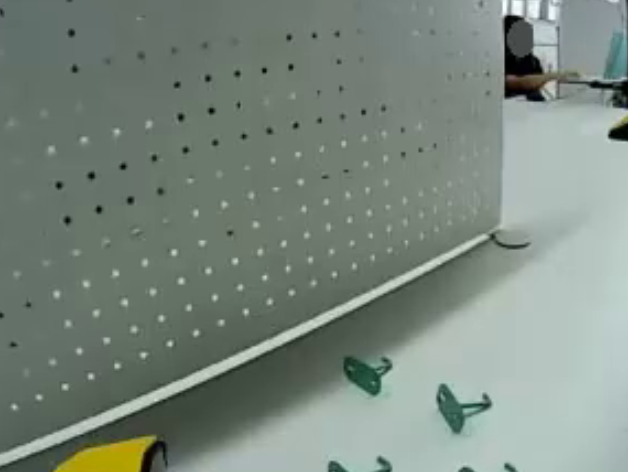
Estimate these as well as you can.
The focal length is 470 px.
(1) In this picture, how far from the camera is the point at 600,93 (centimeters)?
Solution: Relative to the camera, the point at 600,93 sits at a depth of 190.9 cm.
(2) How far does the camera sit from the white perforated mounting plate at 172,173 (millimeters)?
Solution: From the viewpoint of this photo, the white perforated mounting plate at 172,173 is 349 mm away.
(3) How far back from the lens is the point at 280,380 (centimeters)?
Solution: The camera sees the point at 280,380 at a depth of 40.4 cm.
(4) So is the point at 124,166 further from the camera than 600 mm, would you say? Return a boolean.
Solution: false
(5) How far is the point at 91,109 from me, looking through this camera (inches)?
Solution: The point at 91,109 lies at roughly 11.8 in from the camera.
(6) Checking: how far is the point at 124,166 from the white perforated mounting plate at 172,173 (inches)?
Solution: Taking depth into account, the point at 124,166 and the white perforated mounting plate at 172,173 are 1.6 in apart.
